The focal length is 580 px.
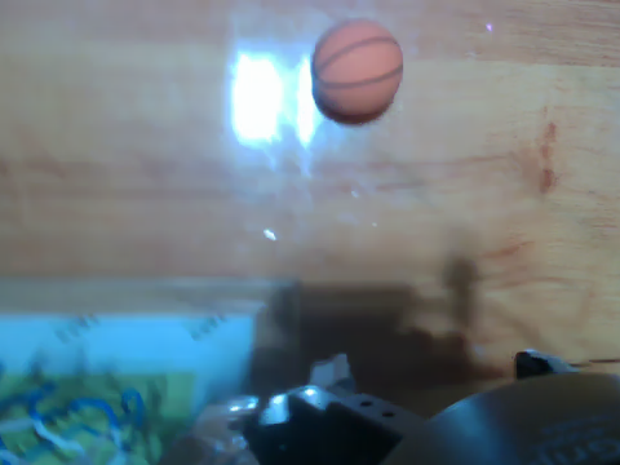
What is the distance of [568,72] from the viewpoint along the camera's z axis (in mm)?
301

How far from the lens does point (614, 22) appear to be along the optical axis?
0.300m

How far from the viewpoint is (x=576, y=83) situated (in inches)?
11.92

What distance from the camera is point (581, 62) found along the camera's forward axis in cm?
30.1

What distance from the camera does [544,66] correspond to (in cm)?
29.7

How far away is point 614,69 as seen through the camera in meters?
0.306

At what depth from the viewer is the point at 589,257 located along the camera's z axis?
12.76 inches

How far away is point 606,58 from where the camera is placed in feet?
0.996
